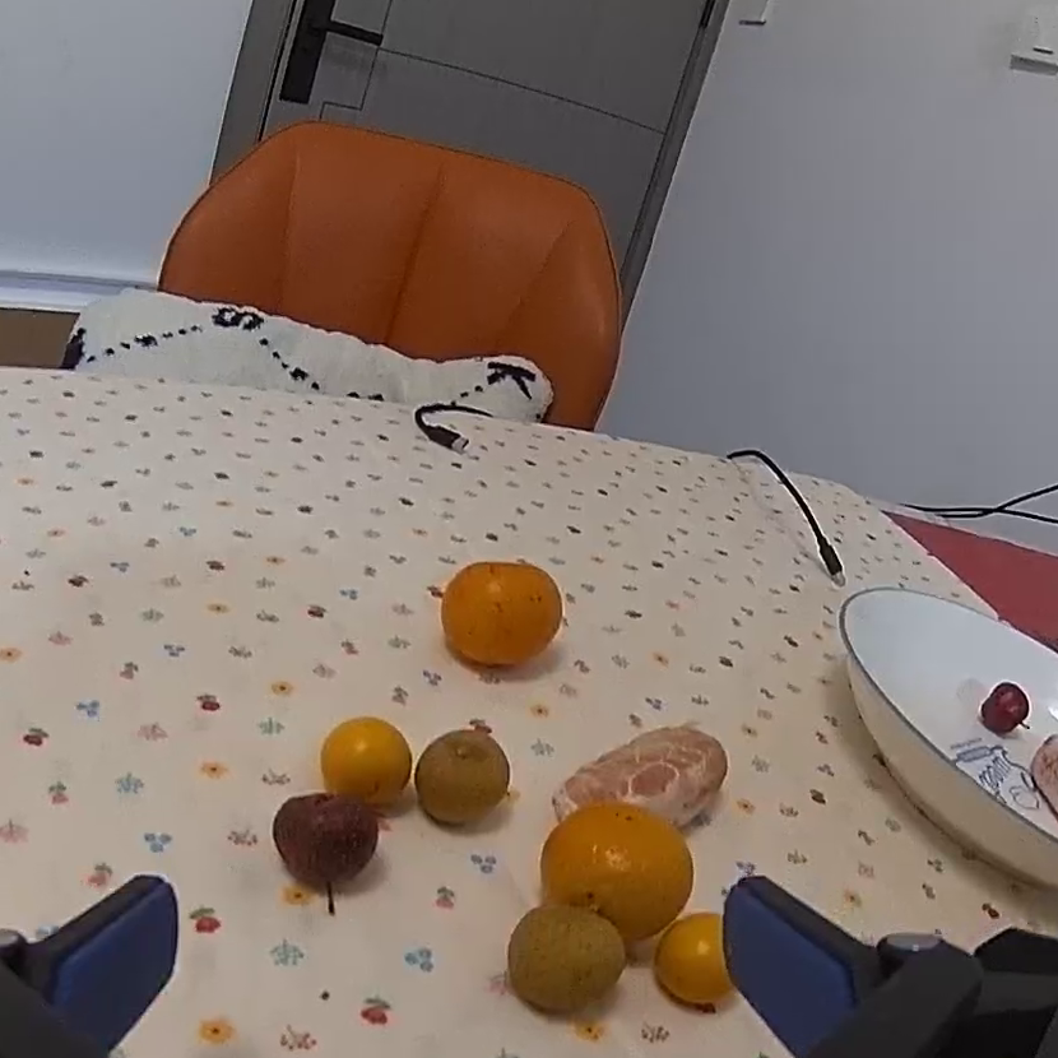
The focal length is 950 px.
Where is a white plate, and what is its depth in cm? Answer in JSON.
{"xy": [929, 660], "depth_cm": 42.3}
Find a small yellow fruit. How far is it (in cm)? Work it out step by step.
Pixel: (363, 759)
Edge pixels: (323, 744), (409, 774)
Span in pixels = √((409 − 323)² + (774 − 744)²) = 91 px
Physical span ≈ 2.5 cm
Depth = focal length × physical span / span in pixels = 950 × 2.5 / 91 = 26.1 cm
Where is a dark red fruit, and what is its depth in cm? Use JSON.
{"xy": [1008, 706], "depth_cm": 39.6}
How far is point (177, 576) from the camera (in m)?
0.344
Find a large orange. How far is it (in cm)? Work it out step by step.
Pixel: (499, 609)
Edge pixels: (441, 614), (561, 614)
Span in pixels = 561 − 441 = 120 px
Physical span ≈ 4.2 cm
Depth = focal length × physical span / span in pixels = 950 × 4.2 / 120 = 33.2 cm
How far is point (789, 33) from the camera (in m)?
1.365
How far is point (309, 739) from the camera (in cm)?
28.6
